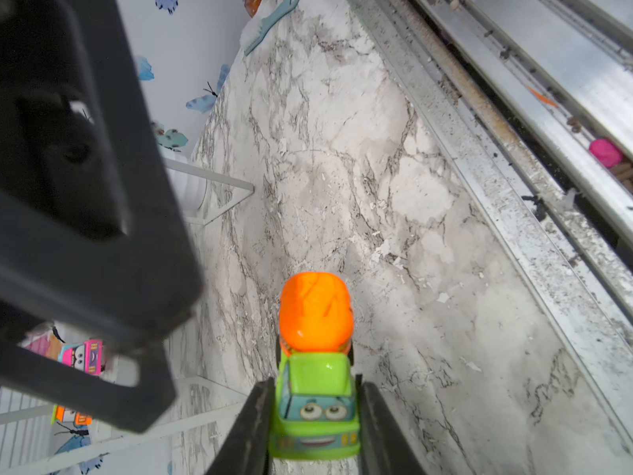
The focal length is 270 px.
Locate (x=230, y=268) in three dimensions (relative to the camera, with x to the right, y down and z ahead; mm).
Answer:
(-142, 49, 436)

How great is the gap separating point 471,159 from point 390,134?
7.3 centimetres

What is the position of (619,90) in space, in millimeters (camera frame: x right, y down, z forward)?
(153, -69, 139)

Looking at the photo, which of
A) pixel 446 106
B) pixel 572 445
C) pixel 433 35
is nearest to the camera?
pixel 572 445

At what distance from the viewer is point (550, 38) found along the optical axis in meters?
0.162

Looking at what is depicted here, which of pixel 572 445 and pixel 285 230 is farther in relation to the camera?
pixel 285 230

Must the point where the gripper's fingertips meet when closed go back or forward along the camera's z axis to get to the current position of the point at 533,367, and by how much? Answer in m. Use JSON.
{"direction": "forward", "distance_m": 0.056}

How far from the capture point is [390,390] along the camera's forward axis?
0.685 ft

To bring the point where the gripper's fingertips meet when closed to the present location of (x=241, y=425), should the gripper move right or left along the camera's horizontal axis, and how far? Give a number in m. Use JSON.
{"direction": "left", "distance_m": 0.018}

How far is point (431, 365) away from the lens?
7.45 inches

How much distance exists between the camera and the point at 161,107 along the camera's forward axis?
0.620 metres

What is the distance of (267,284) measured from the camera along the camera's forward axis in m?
0.351

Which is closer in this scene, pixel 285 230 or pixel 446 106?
pixel 446 106

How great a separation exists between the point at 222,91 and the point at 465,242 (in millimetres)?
567

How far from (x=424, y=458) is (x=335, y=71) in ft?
1.138

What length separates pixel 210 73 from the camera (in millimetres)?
598

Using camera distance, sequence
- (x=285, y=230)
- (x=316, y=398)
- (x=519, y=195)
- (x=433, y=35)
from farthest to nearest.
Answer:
(x=285, y=230) → (x=433, y=35) → (x=519, y=195) → (x=316, y=398)

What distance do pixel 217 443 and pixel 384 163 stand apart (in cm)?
44.4

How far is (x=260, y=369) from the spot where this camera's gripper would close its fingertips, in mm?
275

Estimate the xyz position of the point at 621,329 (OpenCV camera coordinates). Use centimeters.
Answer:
(15.8, 4.4, 14.1)

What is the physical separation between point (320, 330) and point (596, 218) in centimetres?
16.9

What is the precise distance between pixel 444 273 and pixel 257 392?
156 mm

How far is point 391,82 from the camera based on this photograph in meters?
0.248

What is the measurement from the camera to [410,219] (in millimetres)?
215

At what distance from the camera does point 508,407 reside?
0.509 feet

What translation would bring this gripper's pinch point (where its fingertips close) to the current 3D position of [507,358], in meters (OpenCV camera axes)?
(0.115, 0.015, 0.064)

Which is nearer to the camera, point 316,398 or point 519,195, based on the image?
point 316,398
